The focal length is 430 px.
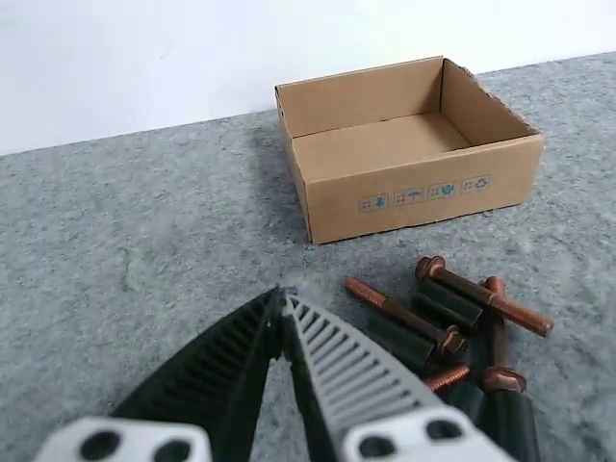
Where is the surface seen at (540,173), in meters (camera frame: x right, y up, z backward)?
(0.172, 0.043, -0.321)

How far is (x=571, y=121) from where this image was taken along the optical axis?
368 millimetres

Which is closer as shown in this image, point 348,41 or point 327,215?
point 327,215

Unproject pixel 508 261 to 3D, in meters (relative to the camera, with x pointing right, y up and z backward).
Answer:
(0.121, -0.017, -0.261)

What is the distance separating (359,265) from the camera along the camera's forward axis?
0.893ft

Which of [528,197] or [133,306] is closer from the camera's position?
[133,306]

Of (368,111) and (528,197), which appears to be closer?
(528,197)

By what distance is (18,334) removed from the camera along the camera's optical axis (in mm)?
262

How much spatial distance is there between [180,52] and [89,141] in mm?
131

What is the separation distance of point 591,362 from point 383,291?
4.19 inches

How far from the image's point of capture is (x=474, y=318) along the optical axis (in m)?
0.218

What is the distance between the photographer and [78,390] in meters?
0.229

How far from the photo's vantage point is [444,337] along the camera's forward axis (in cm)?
21.3

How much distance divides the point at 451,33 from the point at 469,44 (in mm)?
24

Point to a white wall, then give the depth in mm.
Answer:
(145,58), 402 mm

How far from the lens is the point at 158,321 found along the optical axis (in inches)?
10.12

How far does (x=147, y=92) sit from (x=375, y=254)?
28.8 centimetres

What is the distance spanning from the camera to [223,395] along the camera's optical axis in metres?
0.088
